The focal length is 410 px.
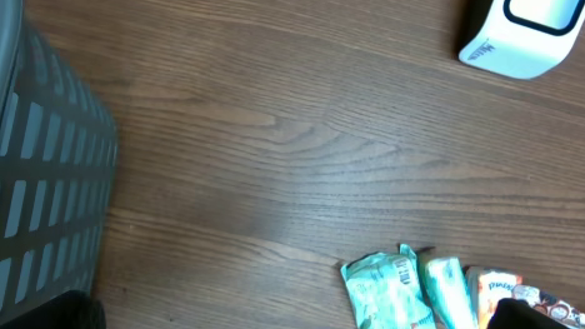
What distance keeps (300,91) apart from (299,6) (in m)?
0.088

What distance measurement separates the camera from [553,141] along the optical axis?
1.443 feet

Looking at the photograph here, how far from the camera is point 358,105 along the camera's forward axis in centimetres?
41.9

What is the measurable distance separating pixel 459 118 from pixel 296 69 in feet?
0.588

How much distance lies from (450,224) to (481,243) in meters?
0.040

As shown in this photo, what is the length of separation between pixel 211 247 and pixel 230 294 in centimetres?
5.0

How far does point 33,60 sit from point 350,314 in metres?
0.348

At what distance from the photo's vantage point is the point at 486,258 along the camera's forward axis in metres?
0.425

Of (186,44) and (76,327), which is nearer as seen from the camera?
(76,327)

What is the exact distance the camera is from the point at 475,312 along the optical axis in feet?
1.284

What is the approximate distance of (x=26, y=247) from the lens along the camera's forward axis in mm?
197

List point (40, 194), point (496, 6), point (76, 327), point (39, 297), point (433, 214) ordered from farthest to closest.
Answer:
1. point (433, 214)
2. point (496, 6)
3. point (39, 297)
4. point (40, 194)
5. point (76, 327)

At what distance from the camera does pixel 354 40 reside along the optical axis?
1.385 feet

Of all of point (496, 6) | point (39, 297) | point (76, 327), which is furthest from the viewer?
point (496, 6)

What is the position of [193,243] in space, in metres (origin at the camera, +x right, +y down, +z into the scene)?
(-0.097, 0.077, 0.394)

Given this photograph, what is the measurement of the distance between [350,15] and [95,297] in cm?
37.6

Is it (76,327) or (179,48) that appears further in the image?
(179,48)

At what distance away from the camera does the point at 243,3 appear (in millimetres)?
412

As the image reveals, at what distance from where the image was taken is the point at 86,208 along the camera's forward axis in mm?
300

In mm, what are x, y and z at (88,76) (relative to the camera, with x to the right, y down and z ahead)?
(-198, -85, 392)

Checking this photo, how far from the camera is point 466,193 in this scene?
42.6 centimetres

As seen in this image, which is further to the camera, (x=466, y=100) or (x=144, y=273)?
(x=466, y=100)

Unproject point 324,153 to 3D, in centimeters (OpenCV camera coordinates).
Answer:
(3.2, -1.1, 41.2)
